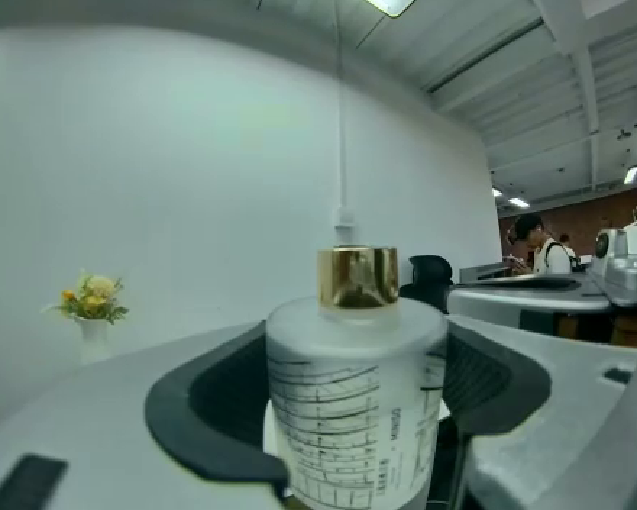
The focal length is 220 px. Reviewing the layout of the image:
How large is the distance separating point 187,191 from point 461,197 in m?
1.886

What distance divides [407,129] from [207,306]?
1.587 meters

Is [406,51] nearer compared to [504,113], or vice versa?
[406,51]

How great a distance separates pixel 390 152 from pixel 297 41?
3.053 ft

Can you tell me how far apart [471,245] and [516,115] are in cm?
172.5

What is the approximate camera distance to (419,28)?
902 millimetres

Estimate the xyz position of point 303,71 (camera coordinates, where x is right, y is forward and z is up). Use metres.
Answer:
(-0.124, 0.972, 1.012)

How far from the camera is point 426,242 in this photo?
127.9 cm

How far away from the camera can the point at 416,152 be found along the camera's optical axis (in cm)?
132.4

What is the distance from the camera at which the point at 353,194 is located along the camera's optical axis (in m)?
1.061

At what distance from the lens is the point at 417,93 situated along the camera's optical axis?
1444 millimetres

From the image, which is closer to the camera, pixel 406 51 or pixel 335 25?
pixel 335 25

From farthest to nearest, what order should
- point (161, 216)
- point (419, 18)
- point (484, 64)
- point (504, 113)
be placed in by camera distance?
point (504, 113)
point (484, 64)
point (419, 18)
point (161, 216)

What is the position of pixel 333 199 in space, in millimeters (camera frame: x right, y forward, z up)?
(69, 1008, 263)

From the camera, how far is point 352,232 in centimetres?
103.7

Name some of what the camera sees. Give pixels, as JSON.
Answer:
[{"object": "bottle", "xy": [356, 429]}]

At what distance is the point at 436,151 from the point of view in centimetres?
145.6

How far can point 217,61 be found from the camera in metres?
0.774
